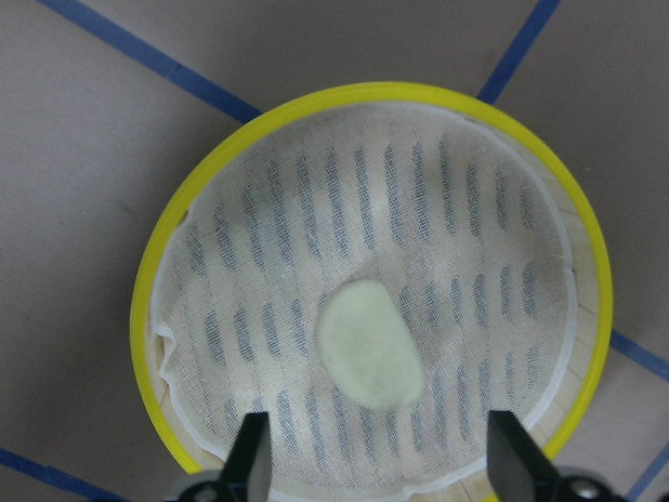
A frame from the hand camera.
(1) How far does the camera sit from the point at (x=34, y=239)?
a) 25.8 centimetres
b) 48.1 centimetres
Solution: a
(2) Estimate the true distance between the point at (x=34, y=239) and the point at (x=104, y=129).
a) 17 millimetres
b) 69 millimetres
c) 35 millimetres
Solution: b
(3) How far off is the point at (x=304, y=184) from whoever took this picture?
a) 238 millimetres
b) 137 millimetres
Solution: a
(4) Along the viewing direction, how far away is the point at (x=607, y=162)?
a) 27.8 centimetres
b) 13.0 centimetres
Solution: a
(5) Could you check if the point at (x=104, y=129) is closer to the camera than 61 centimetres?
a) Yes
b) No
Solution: a
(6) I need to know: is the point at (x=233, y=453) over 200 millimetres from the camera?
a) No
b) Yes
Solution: a
